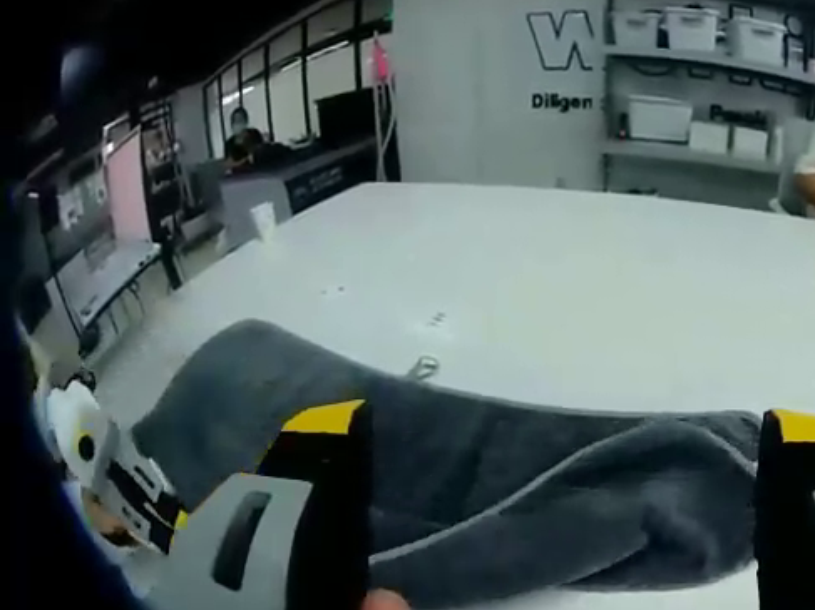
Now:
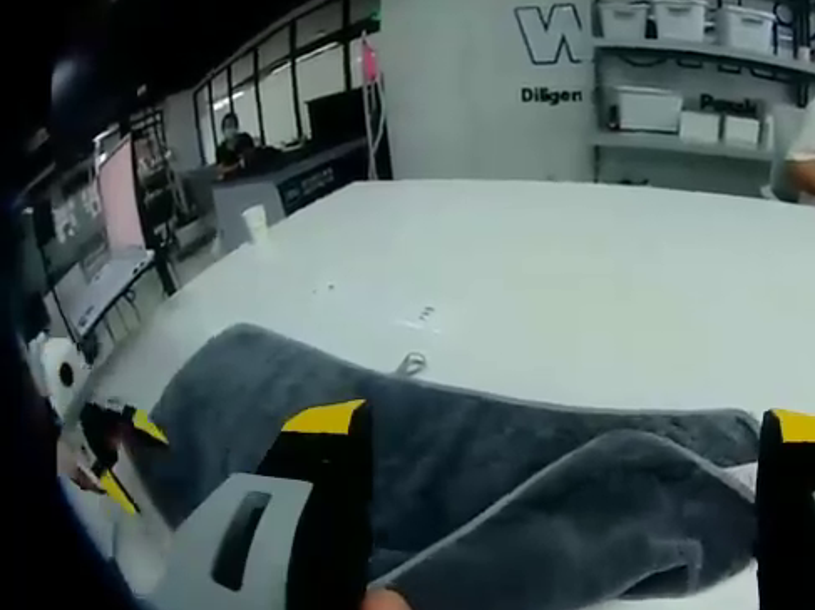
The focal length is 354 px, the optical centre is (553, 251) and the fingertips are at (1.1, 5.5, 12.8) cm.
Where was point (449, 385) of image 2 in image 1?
[461, 390]
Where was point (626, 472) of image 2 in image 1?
[634, 468]
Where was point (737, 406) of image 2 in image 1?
[743, 409]
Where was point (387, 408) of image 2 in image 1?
[397, 410]
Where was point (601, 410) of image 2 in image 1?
[610, 413]
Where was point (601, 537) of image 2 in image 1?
[608, 530]
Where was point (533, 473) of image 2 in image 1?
[542, 472]
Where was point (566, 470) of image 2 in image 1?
[575, 467]
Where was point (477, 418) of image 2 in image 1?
[489, 422]
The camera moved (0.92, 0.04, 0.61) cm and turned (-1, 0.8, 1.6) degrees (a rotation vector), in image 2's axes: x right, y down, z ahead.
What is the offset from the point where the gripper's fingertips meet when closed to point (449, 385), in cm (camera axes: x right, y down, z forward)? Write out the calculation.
Match in image 1: (461, 390)
Lens distortion: too large to triangulate
Depth ≈ 33.3 cm
Right of the camera ≈ -10.6 cm
Down from the camera ≈ 13.7 cm
From the fingertips = (right, down, depth) − fingertips = (-10.6, 13.7, 33.3) − (1.1, 5.5, 12.8) = (-11.7, 8.2, 20.5) cm
Between the fingers? no
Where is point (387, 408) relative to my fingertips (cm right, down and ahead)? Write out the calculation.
Match in image 1: (397, 410)
Lens distortion: too large to triangulate
Depth ≈ 29.3 cm
Right of the camera ≈ -16.1 cm
Down from the camera ≈ 15.3 cm
From the fingertips = (right, down, depth) − fingertips = (-16.1, 15.3, 29.3) − (1.1, 5.5, 12.8) = (-17.2, 9.8, 16.5) cm
Between the fingers? no
